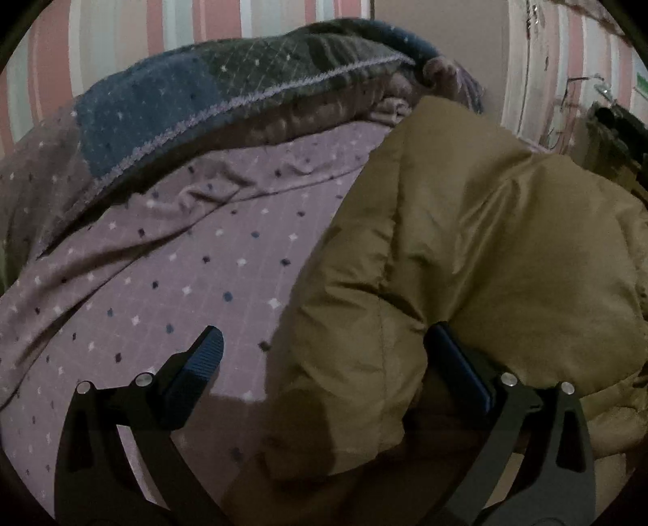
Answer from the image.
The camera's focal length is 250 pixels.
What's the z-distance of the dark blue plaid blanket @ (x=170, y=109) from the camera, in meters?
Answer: 0.182 meters
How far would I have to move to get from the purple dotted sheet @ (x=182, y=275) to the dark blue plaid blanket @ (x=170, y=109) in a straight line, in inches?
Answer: 6.6 inches
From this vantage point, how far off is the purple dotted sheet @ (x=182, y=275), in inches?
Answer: 7.1 inches
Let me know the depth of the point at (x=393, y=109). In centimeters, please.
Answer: 39.5 centimeters
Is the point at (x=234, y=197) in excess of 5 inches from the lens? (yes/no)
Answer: Yes
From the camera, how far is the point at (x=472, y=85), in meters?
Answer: 0.482 meters
